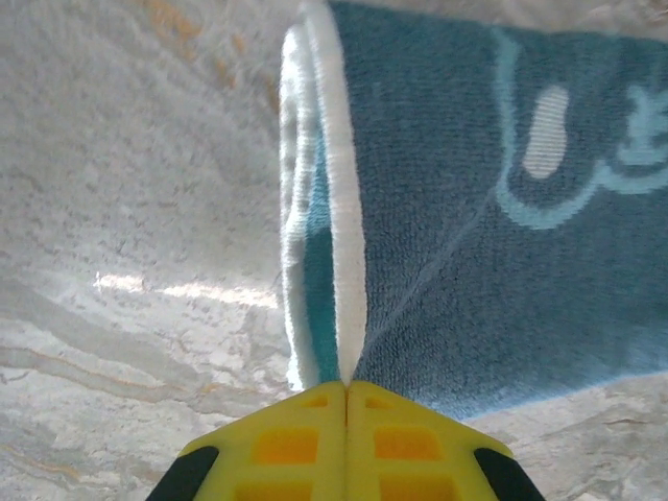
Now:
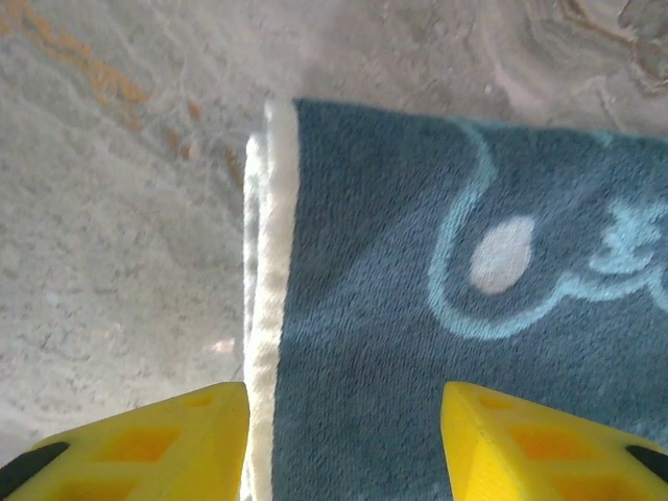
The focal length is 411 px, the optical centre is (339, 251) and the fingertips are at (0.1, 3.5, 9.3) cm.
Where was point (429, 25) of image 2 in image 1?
out of view
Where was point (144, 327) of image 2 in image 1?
[200, 237]
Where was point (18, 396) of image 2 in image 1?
[101, 293]
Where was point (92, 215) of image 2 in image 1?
[155, 137]
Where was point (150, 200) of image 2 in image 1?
[203, 125]
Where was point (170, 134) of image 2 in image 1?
[218, 65]
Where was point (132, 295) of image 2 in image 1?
[189, 209]
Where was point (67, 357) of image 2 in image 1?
[138, 261]
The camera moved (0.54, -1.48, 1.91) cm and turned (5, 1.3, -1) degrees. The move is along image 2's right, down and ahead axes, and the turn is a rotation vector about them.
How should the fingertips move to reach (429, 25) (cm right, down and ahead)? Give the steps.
Same point in image 1: out of view, so can't triangulate
Depth by eye ≈ 11.7 cm
Right of the camera = (x − centre x) × depth ÷ focal length = (429 − 339) × 11.7 ÷ 411 = 2.6 cm
Down from the camera = (y − centre y) × depth ÷ focal length = (25 − 251) × 11.7 ÷ 411 = -6.4 cm
From the fingertips = (right, down, depth) − fingertips = (2.6, -6.4, 11.7) − (0.1, 3.5, 9.3) = (2.5, -9.9, 2.4) cm
Is that point where the fingertips would close? no
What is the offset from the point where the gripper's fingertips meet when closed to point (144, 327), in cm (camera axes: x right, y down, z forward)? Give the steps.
Same point in image 1: (200, 237)
Lens distortion: small
Corrected for the turn = (200, 237) rotated by (-5, -1.3, 1) degrees = (189, 270)
Parallax in y = 270 − 327 = -57 px
Pixels from centre = 270 − 251 = 19 px
Depth = (focal length × move down − pixels from centre × move ahead) ÷ parallax = (411 × (-1.48) − 19 × 1.91) ÷ (-57) = (-608.28 − 36.29) ÷ (-57) = -644.57 ÷ (-57) = 11.3 cm
Right of the camera = (x − centre x) × depth ÷ focal length = (144 − 339) × 11.3 ÷ 411 = -5.4 cm
Down from the camera = (y − centre y) × depth ÷ focal length = (327 − 251) × 11.3 ÷ 411 = 2.1 cm
From the fingertips = (right, down, depth) − fingertips = (-5.4, 2.1, 11.3) − (0.1, 3.5, 9.3) = (-5.5, -1.4, 2.0) cm
Is that point where the fingertips would close? no
